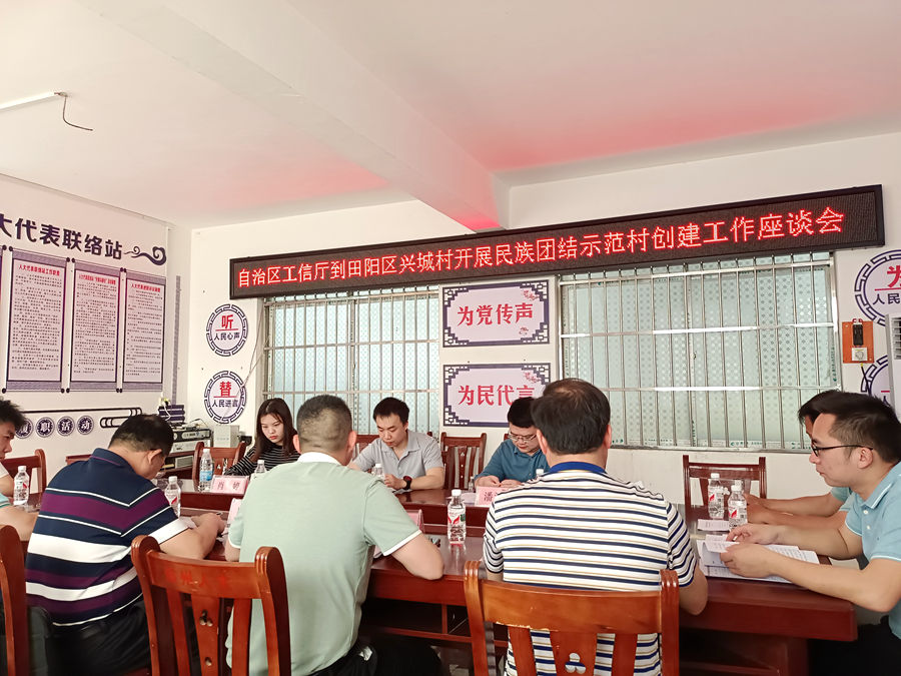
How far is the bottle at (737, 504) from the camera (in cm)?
235.2
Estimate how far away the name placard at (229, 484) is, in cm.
349.3
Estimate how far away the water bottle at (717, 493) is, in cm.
267.4
